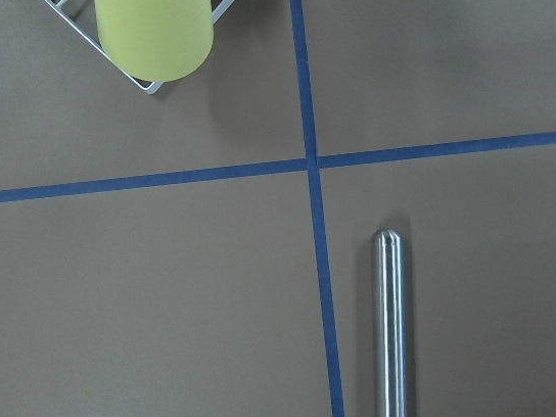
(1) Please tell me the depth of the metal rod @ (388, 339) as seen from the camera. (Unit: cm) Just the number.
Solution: 37.1
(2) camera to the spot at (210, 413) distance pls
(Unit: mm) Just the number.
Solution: 390
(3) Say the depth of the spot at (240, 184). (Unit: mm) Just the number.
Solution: 396
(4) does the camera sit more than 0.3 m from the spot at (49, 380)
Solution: Yes
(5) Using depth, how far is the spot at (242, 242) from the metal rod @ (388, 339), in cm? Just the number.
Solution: 13.9
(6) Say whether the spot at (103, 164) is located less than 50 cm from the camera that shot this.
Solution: Yes
